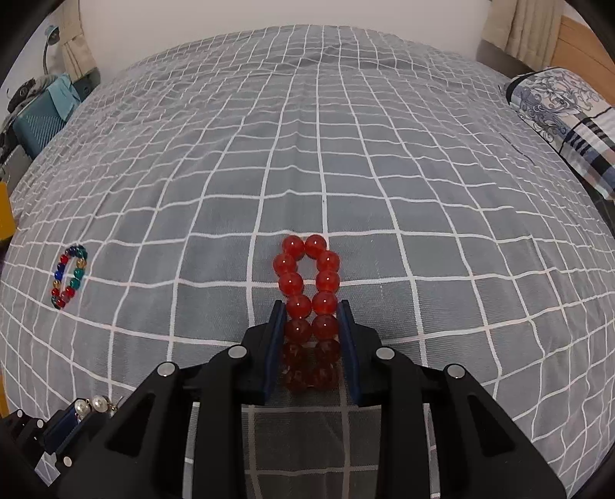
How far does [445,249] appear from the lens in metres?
0.150

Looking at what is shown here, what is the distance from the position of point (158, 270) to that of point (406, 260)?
16.6cm

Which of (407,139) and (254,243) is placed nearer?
(254,243)

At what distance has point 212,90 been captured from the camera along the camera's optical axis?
36.3 centimetres

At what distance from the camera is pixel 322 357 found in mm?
107

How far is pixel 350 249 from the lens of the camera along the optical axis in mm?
149

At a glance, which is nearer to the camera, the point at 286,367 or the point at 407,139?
the point at 286,367

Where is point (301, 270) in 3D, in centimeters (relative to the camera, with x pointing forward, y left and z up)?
(14.1, 0.7, -1.2)

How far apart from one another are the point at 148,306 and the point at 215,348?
0.056 meters

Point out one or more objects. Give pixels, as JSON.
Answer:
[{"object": "red bead bracelet", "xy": [307, 276]}, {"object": "patterned pillow", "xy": [568, 114]}]

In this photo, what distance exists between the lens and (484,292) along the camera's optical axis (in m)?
0.129

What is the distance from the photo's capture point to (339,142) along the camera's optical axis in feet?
0.780

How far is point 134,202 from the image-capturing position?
0.177 m

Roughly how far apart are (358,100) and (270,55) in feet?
1.182

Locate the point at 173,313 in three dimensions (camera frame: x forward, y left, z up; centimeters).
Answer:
(12.1, 8.4, -3.8)

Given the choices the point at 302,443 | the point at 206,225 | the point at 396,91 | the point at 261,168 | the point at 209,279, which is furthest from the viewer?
the point at 396,91

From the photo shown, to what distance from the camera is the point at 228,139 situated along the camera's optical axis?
234 millimetres

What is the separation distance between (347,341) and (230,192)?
0.478ft
